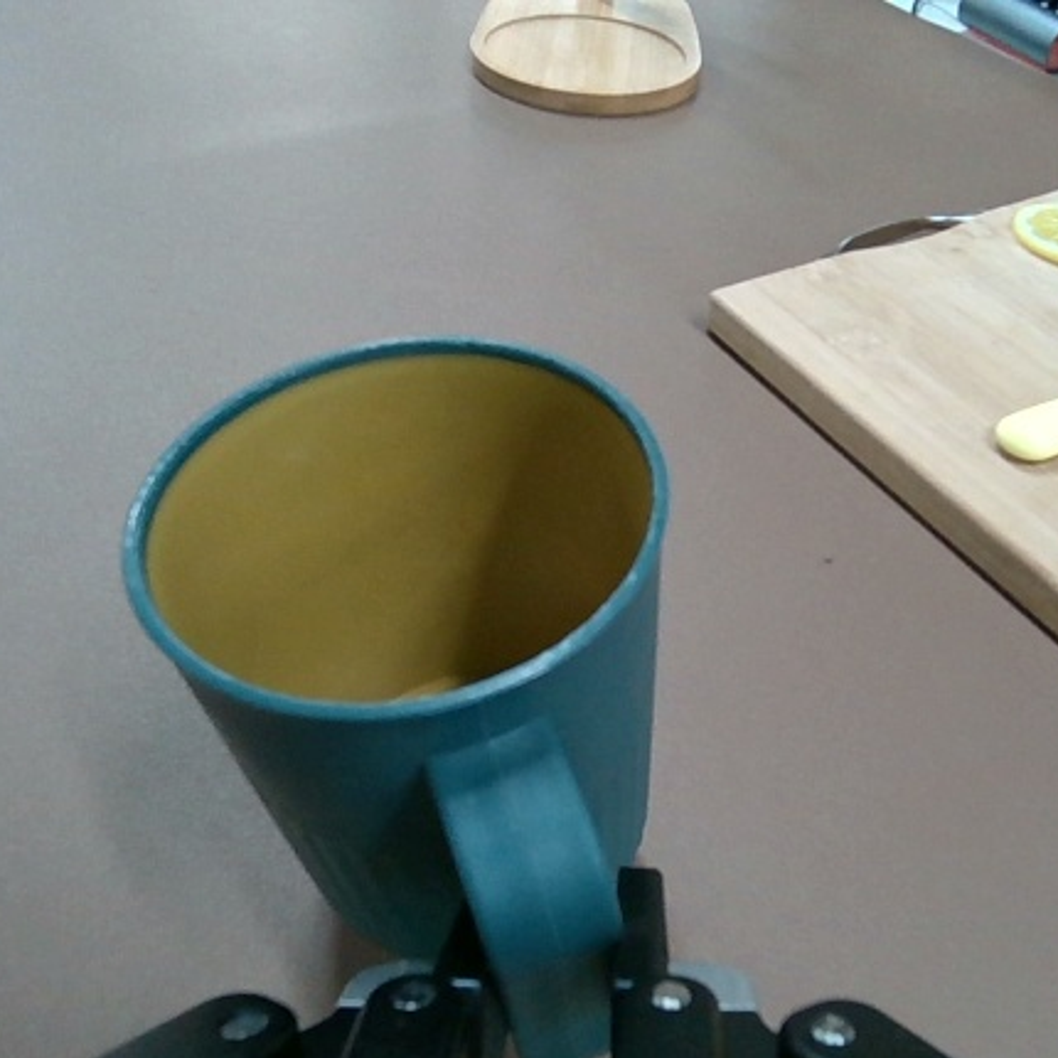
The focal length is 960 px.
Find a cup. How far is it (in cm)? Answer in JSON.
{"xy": [397, 554], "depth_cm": 18.8}
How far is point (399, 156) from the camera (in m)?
0.47
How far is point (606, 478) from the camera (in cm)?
16.5
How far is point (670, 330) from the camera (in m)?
0.39
